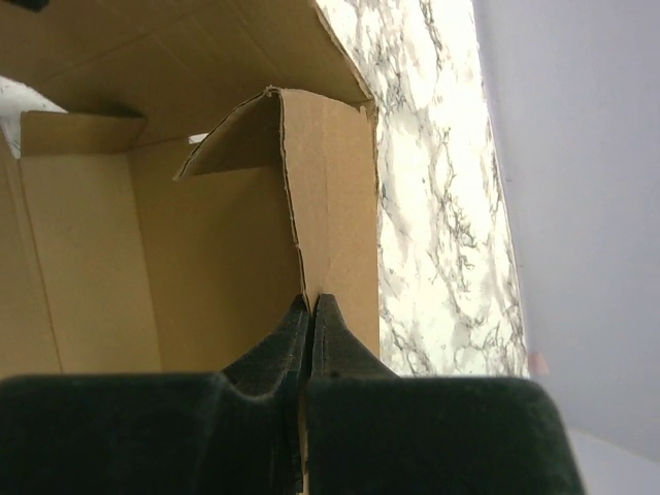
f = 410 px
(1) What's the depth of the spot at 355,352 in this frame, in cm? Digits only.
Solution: 9.0
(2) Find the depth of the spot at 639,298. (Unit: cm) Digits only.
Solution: 46.7
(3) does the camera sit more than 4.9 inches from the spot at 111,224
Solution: Yep
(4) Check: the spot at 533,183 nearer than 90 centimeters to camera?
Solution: Yep
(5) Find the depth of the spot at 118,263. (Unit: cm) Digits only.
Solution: 25.6
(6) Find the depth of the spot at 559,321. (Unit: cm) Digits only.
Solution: 56.0
